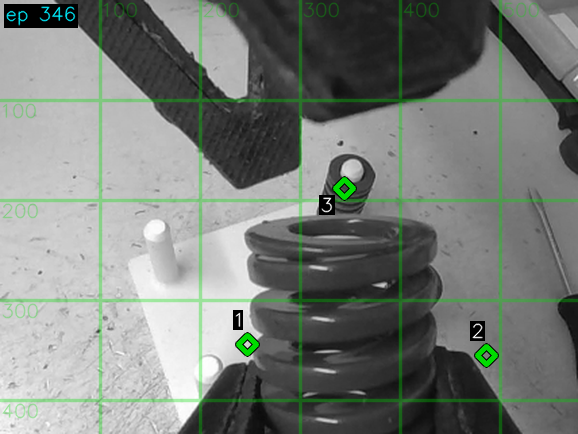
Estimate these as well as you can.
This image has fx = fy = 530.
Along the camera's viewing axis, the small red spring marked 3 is 12.6 inches out.
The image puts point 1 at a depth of 12.4 inches.
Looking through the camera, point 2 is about 13.3 inches away.
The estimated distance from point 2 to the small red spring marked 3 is 5.8 inches.
